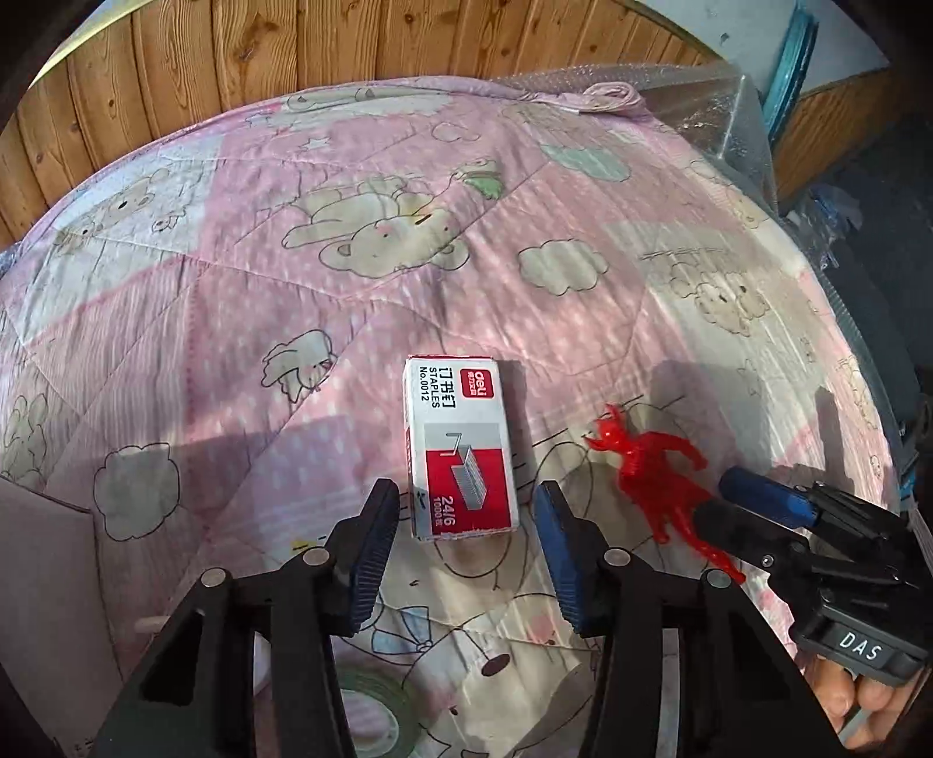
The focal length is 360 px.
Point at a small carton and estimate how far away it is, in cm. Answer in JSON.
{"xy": [461, 485], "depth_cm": 12.5}
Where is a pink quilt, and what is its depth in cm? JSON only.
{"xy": [211, 319], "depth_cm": 14.9}
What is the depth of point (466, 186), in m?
0.227
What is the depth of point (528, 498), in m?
0.140
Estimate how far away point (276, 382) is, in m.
0.142
